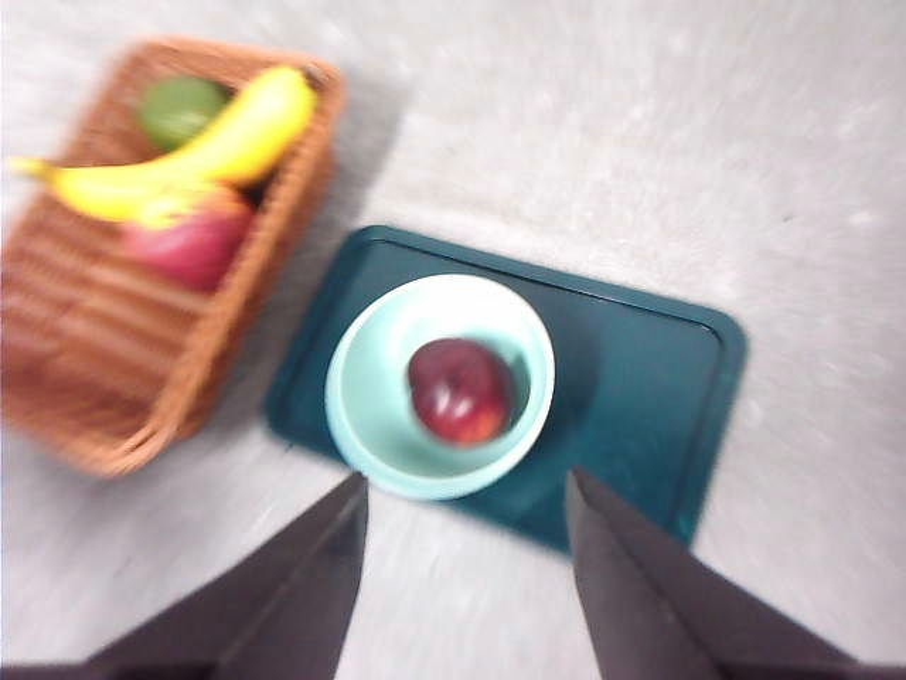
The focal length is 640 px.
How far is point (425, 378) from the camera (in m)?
0.338
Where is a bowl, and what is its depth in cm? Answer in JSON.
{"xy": [371, 411], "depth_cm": 36.3}
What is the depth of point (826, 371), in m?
0.351
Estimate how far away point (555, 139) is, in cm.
44.4
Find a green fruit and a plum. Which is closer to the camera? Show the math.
Green fruit: pixel (181, 106), depth ≈ 44.1 cm
Plum: pixel (460, 390), depth ≈ 33.0 cm
Comparison: 33.0 < 44.1
Closer: plum
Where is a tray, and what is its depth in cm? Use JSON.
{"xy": [651, 411], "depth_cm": 36.0}
